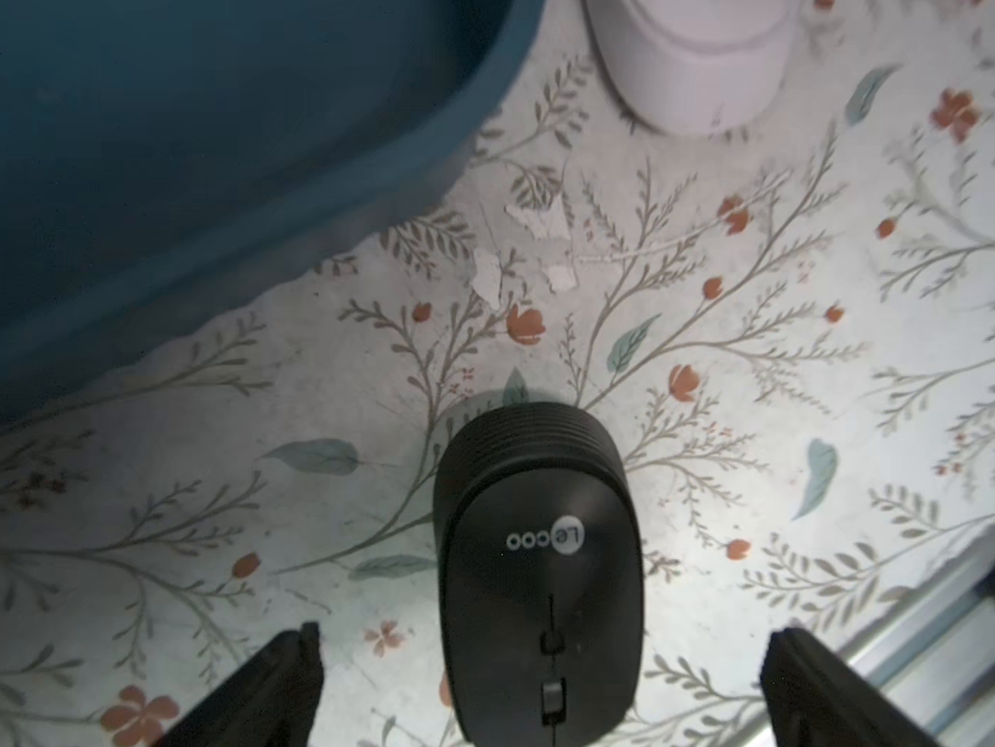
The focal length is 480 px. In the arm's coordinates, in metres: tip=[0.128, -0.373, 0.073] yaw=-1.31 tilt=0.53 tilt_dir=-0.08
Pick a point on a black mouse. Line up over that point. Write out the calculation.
Black mouse: pixel (540, 583)
Going straight down, the gripper lands at: (514, 593)
Error right in the image ≈ 0.007 m
Error up in the image ≈ 0.002 m
Image right, in the arm's axes = (cos(yaw), sin(yaw)) = (cos(-1.31), sin(-1.31)) = (0.258, -0.966)
Image up, in the arm's axes = (-sin(yaw), cos(yaw)) = (0.966, 0.258)
Move = error right × image right + error up × image up = 0.007 × (0.258, -0.966) + 0.002 × (0.966, 0.258) = (0.004, -0.006) m
New position = tip + move = (0.128, -0.373) + (0.004, -0.006) = (0.132, -0.379) m
Length of the move = √(0.004² + (-0.006)²) = 0.007 m
Already lined up (within 0.02 m)? 0.007 < 0.02, so yes
